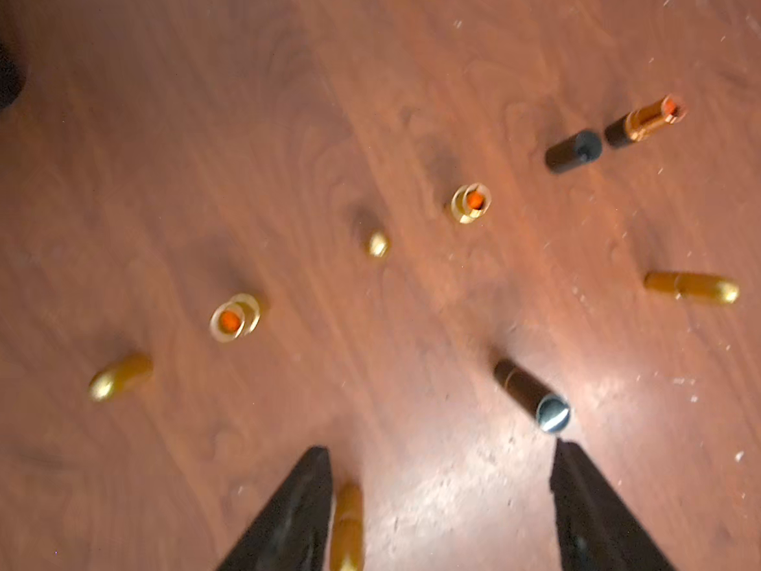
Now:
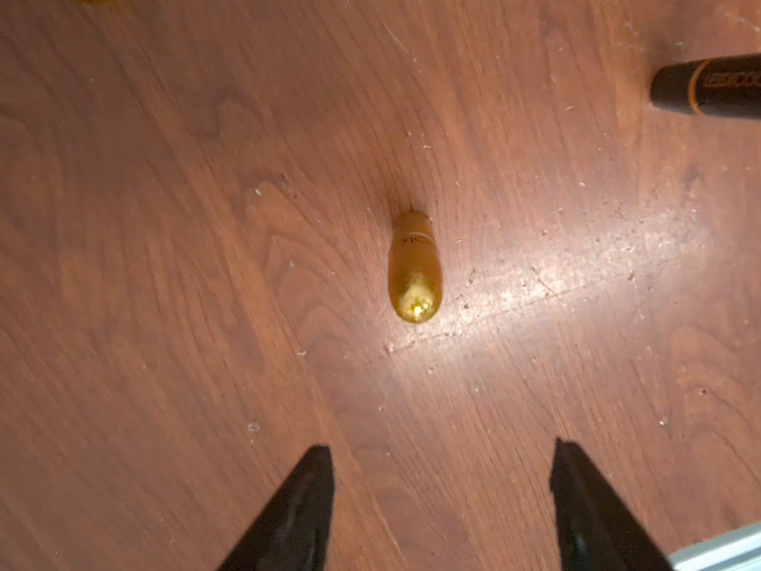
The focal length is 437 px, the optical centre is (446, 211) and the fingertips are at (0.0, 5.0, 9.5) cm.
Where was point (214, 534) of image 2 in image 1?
out of view
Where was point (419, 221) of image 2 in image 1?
[351, 495]
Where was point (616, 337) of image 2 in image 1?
[507, 553]
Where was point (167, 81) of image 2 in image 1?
[182, 427]
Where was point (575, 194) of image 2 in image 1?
[458, 451]
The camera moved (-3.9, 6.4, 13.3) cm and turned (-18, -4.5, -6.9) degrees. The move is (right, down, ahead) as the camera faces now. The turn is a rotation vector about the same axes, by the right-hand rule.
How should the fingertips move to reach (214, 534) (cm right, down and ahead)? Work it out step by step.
Same point in image 1: out of view, so can't triangulate
Estimated depth: about 23.2 cm
Right of the camera: about -12.3 cm
Down from the camera: about 16.1 cm
Offset = (right, down, depth) - fingertips = (-12.3, 16.1, 23.2) - (0.0, 5.0, 9.5) = (-12.3, 11.1, 13.7) cm
If I closed now, would that point be between the fingertips? no
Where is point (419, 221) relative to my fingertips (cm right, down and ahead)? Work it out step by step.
Same point in image 1: (351, 495)
Lens distortion: small, but non-square pixels can throw off triangulation
Estimated depth: about 18.6 cm
Right of the camera = (x - centre x) * depth / focal length = (419 - 446) * 18.6 / 437 = -1.1 cm
Down from the camera = (y - centre y) * depth / focal length = (221 - 211) * 18.6 / 437 = 0.4 cm
Offset = (right, down, depth) - fingertips = (-1.1, 0.4, 18.6) - (0.0, 5.0, 9.5) = (-1.1, -4.6, 9.1) cm
If I closed now, would that point be between the fingertips? no
